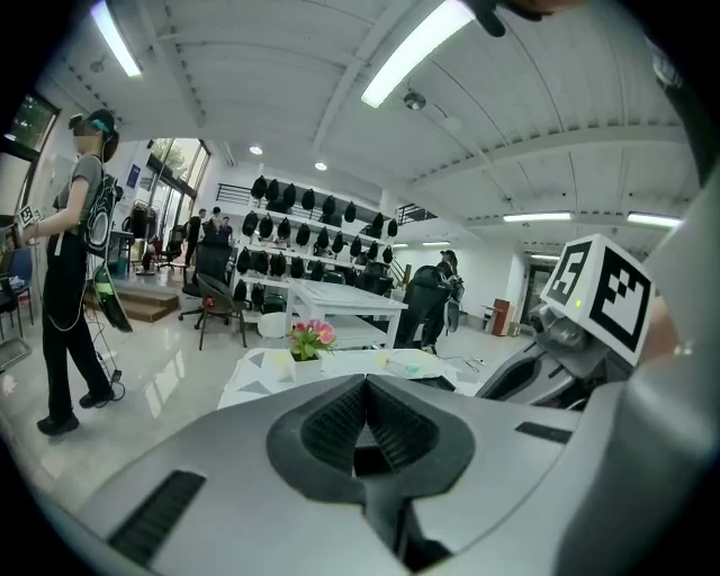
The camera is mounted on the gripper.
Give me the depth of the point at (493, 297). I need it in m. Return JSON. Answer: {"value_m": 3.98}
The point at (512, 332) and the point at (333, 150): which is further from the camera? Return JSON. Answer: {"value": "point at (512, 332)"}
how far away is the point at (401, 361) from the point at (261, 325)
I need it in m. Return JSON. Answer: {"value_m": 1.78}
What's the camera's distance to the point at (401, 361)? I need it in m. Return JSON. Answer: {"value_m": 0.48}
Do you think the point at (489, 315) or the point at (404, 142) is closer to the camera? Return JSON. Answer: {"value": "point at (404, 142)"}
